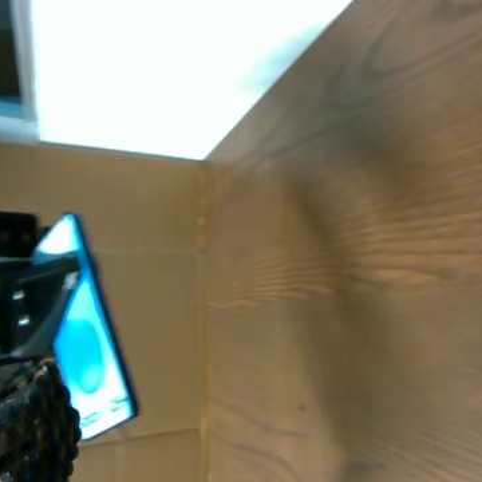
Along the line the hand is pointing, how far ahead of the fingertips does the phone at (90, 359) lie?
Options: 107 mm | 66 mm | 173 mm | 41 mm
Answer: 173 mm
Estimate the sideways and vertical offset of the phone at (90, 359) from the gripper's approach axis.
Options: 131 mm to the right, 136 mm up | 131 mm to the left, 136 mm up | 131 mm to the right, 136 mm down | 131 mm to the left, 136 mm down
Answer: 131 mm to the left, 136 mm down
